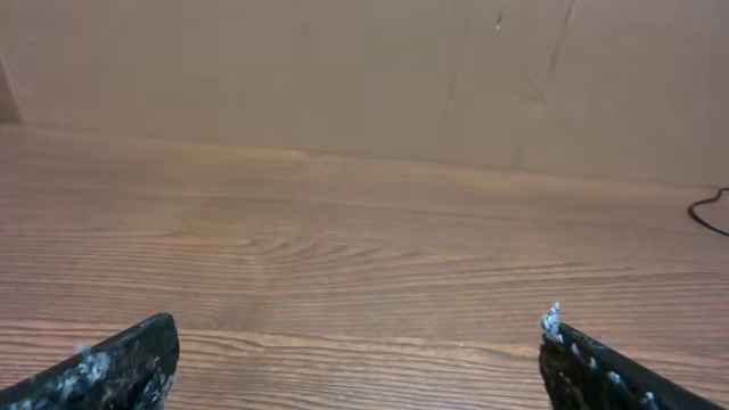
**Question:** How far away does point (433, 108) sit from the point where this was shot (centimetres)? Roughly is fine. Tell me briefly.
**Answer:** Maybe 59 cm.

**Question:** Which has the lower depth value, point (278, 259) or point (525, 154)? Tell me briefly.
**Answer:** Point (278, 259), I think.

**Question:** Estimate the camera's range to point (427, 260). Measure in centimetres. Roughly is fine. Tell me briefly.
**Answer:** The depth is 40 cm.

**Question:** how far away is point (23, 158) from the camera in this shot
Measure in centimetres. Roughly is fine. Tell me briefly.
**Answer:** Approximately 49 cm.

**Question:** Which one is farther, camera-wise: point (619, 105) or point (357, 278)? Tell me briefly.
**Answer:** That's point (619, 105).

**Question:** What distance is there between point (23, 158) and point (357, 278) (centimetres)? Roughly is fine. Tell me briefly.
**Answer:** Somewhere around 49 cm.

